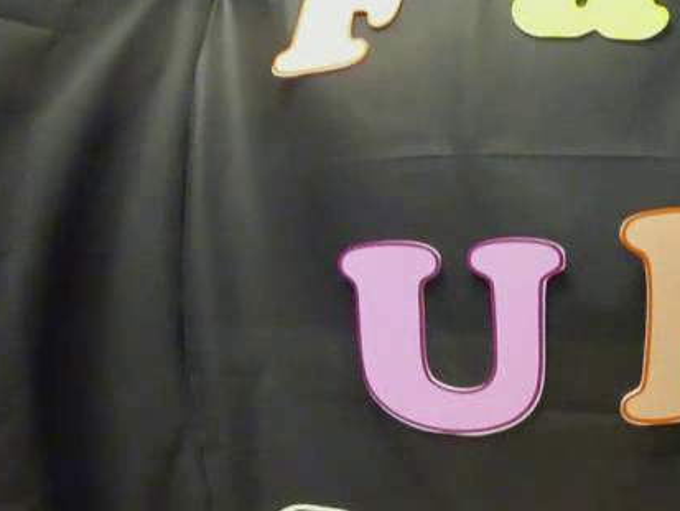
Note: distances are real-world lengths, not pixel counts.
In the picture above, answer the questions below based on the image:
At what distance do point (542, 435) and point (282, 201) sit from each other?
1.774 ft

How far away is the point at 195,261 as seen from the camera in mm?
857

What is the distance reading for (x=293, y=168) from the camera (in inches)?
31.75

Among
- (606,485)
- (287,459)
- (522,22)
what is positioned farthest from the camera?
(287,459)

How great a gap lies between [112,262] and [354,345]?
15.98 inches

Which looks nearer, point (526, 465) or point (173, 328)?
point (526, 465)

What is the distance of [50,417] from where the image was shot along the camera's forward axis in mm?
650

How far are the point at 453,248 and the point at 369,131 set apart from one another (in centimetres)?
23.7

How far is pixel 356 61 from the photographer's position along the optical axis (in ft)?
2.583

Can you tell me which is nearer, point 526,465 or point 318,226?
point 526,465

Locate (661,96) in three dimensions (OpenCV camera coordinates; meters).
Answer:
(0.399, -0.256, 0.572)

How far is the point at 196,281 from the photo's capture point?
2.804 feet

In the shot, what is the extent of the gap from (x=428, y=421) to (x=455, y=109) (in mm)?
494

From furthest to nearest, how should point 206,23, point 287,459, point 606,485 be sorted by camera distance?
1. point 206,23
2. point 287,459
3. point 606,485

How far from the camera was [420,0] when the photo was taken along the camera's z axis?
750 mm

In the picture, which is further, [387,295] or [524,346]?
[387,295]

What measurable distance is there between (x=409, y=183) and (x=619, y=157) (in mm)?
285

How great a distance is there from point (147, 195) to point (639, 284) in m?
0.754

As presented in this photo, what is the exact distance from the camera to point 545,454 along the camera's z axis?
2.011 feet

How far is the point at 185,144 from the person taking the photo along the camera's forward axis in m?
0.905

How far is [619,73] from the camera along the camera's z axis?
23.58 inches

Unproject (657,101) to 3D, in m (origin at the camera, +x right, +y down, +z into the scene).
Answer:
(0.395, -0.247, 0.573)

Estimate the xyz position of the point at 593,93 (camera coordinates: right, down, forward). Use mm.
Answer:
(318, -258, 613)
